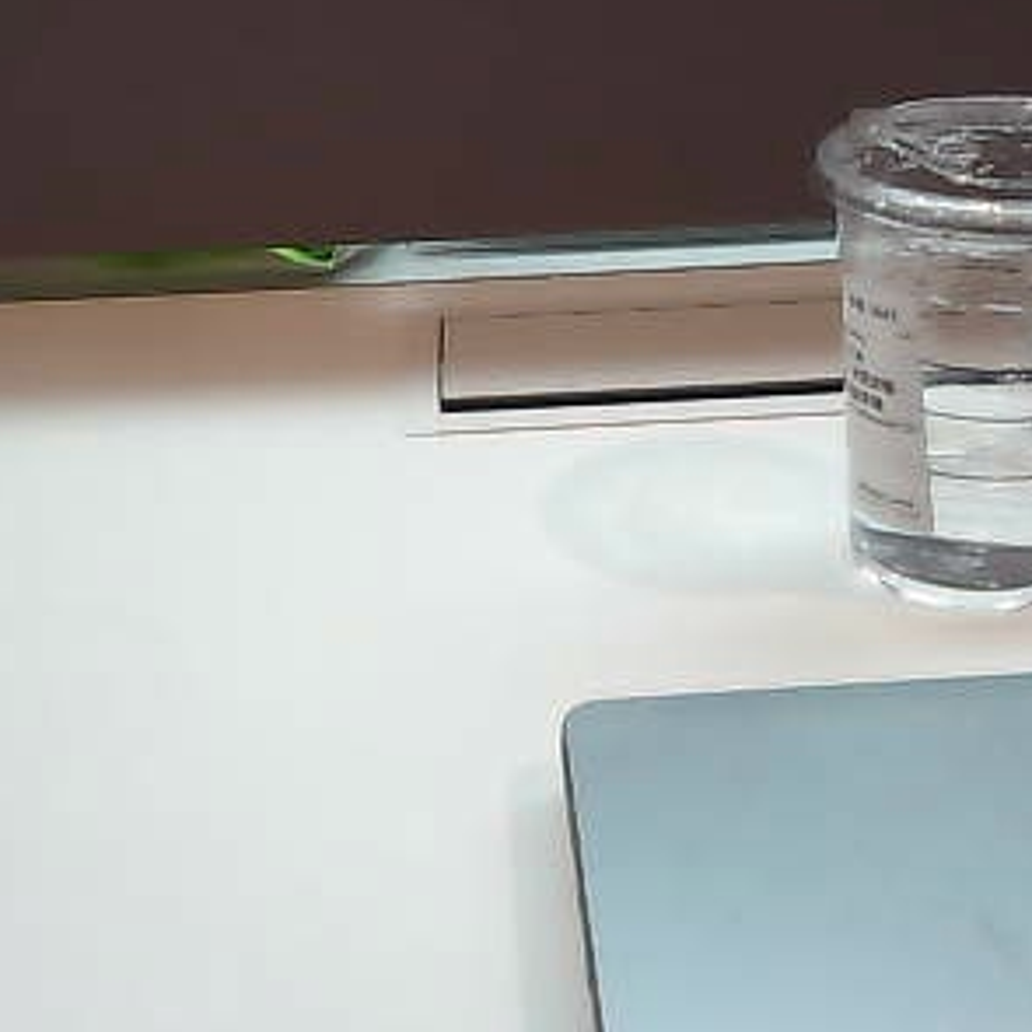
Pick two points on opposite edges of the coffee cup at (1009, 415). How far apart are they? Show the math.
True span ≈ 13.6 cm
Endpoints: (1009, 99), (1009, 603)
Apparent span = 603 - 99 = 504 px
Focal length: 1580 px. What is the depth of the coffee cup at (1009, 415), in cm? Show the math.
Distance from the camera = focal length · true span / apparent span = 1580 · 13.6 / 504 = 42.6 cm
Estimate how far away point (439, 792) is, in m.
0.377
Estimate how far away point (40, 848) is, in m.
0.365
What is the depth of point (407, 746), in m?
0.393
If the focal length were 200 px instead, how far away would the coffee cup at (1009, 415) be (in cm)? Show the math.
Distance from the camera = focal length · true span / apparent span = 200 · 13.6 / 504 = 5.4 cm
